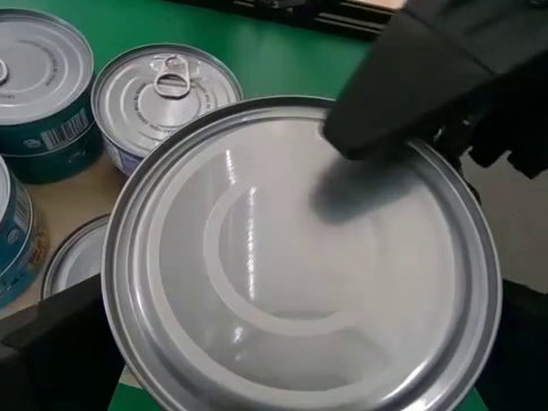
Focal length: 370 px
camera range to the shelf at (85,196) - 23.6 cm
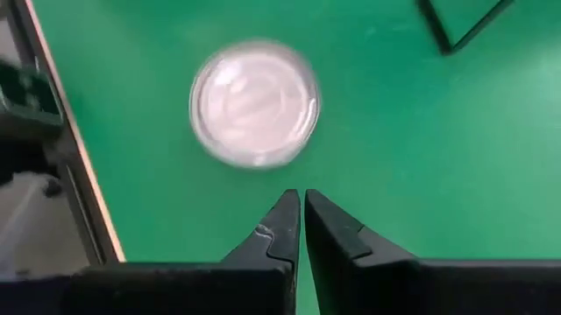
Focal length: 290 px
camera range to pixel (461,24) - 22.6 cm
